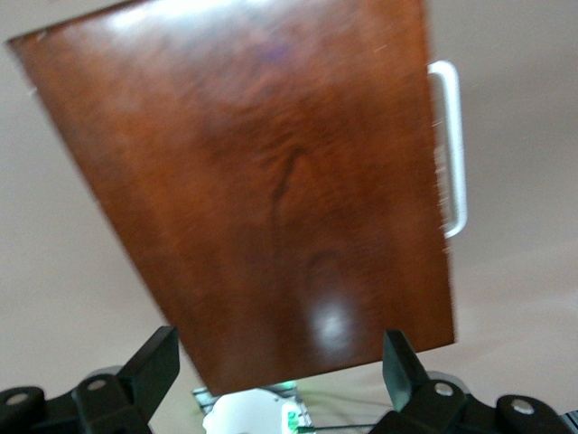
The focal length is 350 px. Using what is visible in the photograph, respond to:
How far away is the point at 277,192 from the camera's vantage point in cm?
26.5

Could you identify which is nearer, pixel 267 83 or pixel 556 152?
pixel 267 83

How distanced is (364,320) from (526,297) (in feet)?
1.36

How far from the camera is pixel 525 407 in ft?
0.31

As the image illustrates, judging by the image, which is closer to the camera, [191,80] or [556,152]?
[191,80]

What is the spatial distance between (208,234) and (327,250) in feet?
0.32

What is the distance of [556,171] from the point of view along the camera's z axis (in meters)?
0.48

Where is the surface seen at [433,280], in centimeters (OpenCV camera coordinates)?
(12.4, 5.3, 30.7)

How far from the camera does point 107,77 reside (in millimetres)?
226

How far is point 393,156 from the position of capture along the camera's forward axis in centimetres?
25.4

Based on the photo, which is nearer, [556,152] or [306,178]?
[306,178]

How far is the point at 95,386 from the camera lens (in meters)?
0.11

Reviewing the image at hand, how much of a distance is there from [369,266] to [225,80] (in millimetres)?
184

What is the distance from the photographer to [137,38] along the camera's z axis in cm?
21.6

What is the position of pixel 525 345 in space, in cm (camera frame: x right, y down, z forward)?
(42.4, 22.6, 62.9)

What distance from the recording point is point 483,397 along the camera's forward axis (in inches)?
27.02

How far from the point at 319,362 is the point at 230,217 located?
0.18m

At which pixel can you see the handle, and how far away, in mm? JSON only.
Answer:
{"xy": [452, 146], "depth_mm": 465}
